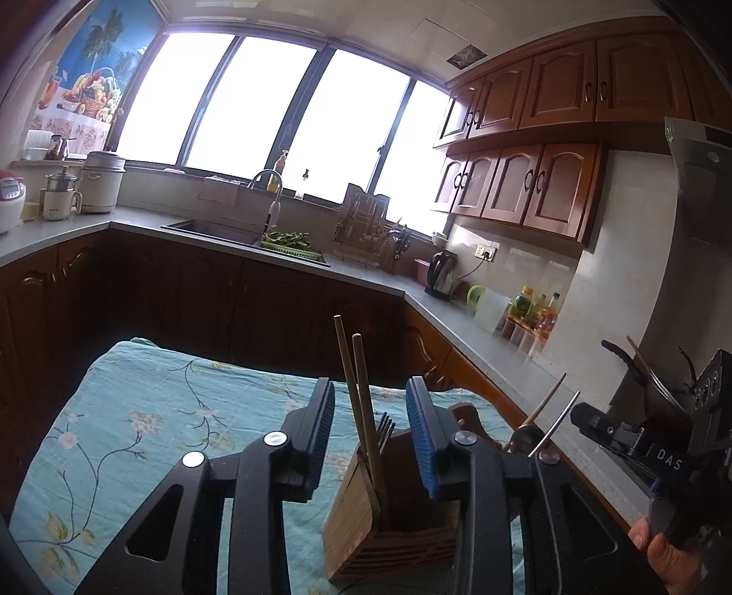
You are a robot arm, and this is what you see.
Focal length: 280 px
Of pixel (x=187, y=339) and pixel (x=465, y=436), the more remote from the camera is pixel (x=187, y=339).
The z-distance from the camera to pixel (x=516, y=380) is 0.74 metres.
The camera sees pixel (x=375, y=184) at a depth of 1.74 metres.
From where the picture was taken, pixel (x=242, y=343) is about 1.23 metres away.
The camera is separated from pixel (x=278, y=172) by 1.50 metres.
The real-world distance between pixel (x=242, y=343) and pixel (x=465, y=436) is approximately 1.30 metres.
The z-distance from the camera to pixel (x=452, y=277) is 1.65 metres.
